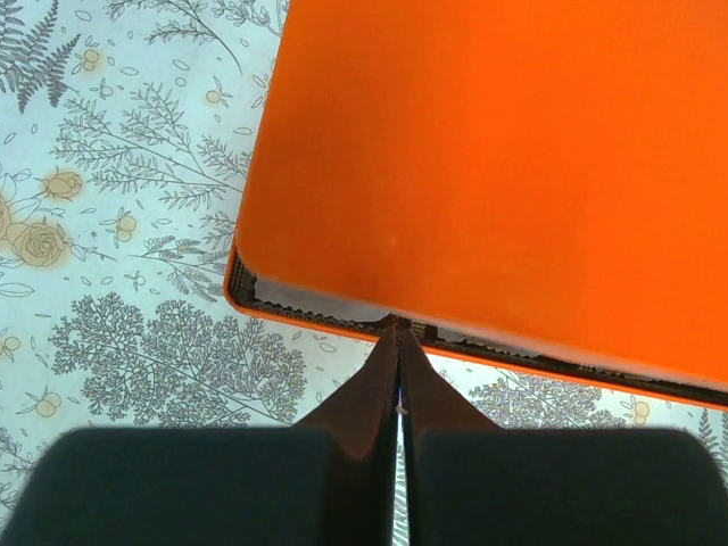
If you measured from the camera, would point (208, 338) or the lid at pixel (561, 170) be closer?
the lid at pixel (561, 170)
What's the range from the camera to point (187, 288)? Measure in cm. Don't use digits.
thirty-two centimetres
Which is closest to the camera between point (686, 84) and point (170, 164)?
point (686, 84)
